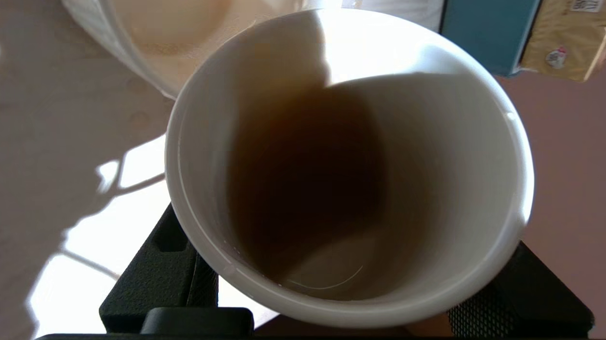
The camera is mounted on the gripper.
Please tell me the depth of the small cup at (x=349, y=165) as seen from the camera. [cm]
11.6 centimetres
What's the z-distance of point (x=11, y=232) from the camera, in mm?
172 millimetres
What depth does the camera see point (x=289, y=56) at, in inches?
3.2 inches
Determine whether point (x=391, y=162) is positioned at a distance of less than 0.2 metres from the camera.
Yes
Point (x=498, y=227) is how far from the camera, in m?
0.057 metres
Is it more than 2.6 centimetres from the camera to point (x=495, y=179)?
Yes
